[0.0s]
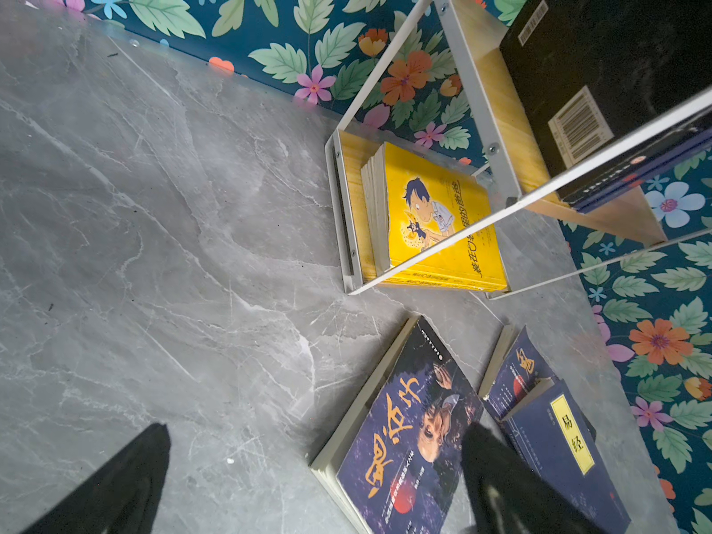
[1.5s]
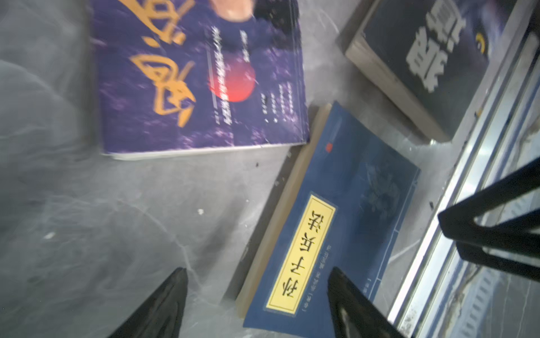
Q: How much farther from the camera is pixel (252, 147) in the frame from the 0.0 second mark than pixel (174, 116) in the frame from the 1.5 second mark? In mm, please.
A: 229
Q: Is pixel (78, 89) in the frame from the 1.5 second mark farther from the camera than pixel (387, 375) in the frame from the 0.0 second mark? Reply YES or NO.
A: NO
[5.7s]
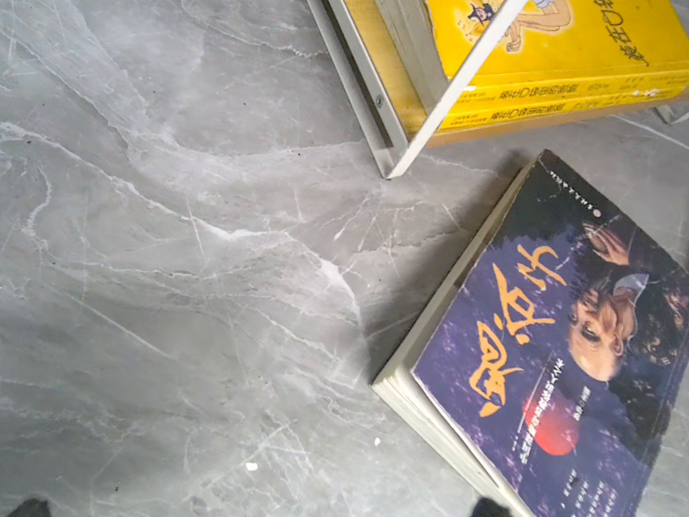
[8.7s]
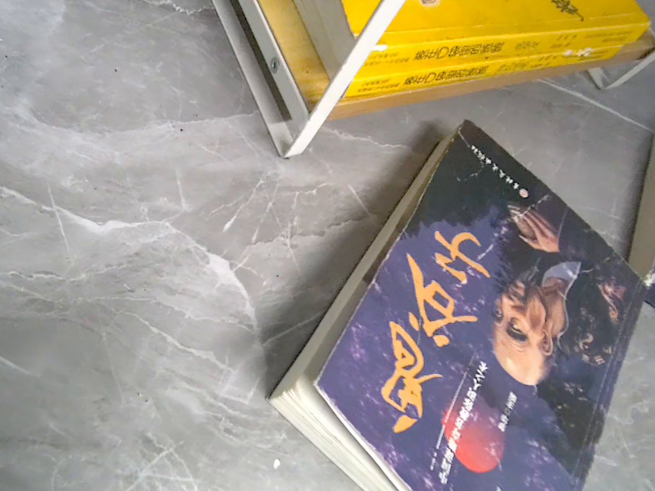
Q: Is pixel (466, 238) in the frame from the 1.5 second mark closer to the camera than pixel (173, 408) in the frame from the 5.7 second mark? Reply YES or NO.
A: YES
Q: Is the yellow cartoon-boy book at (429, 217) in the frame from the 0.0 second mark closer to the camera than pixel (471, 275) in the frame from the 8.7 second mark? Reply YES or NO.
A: NO
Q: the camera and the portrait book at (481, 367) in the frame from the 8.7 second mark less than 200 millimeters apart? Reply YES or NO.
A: NO
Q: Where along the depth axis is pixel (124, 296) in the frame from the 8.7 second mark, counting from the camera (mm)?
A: 213
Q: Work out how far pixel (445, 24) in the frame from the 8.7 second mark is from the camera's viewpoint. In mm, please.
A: 295
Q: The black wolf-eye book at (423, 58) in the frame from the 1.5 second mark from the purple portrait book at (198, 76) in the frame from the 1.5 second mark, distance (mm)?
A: 213
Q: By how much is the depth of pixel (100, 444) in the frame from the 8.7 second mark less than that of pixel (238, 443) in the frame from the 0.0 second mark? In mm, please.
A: 60
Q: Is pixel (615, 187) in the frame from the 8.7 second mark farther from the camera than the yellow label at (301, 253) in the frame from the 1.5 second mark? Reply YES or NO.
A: YES
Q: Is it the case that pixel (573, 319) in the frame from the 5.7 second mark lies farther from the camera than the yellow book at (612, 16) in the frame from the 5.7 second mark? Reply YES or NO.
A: NO
